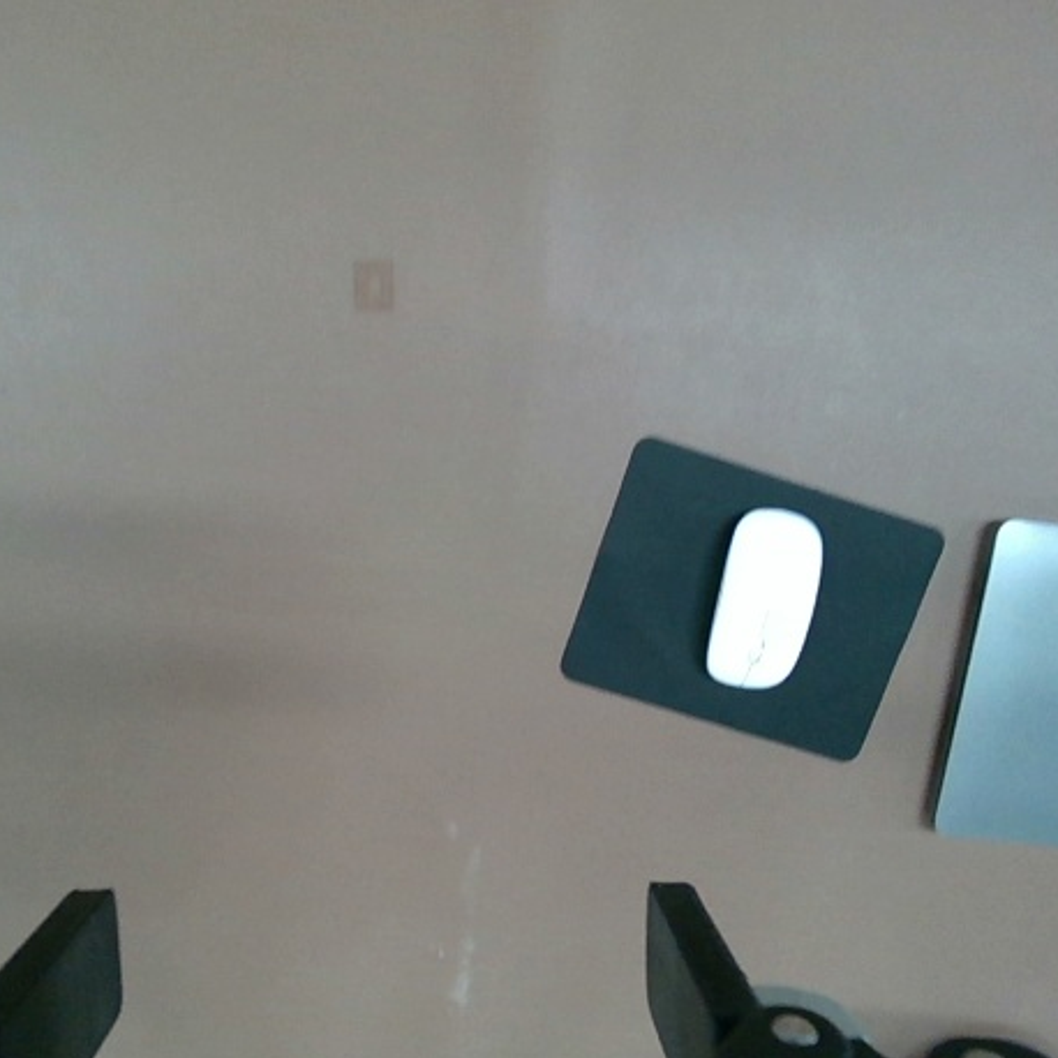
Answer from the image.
The white mouse — real length?
=> 11.2 centimeters
